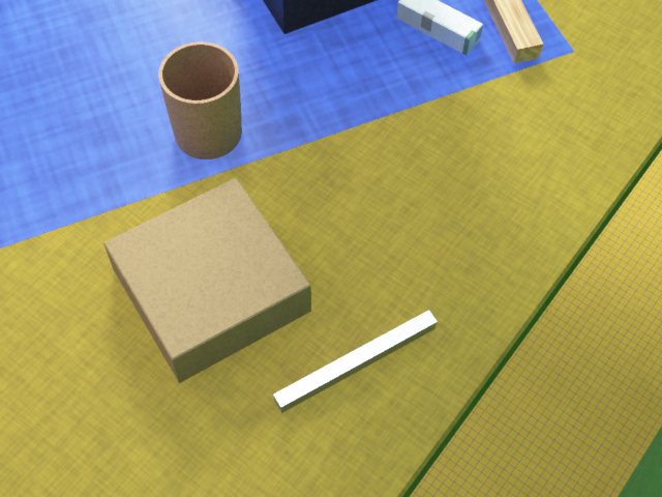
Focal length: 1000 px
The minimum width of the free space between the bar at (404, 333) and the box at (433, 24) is 19 cm.
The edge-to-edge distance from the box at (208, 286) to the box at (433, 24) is 18 cm.
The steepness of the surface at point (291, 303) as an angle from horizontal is 90°.
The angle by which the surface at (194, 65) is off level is 89°.
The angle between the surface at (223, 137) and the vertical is 2°.
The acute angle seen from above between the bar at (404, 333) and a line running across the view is 31°.
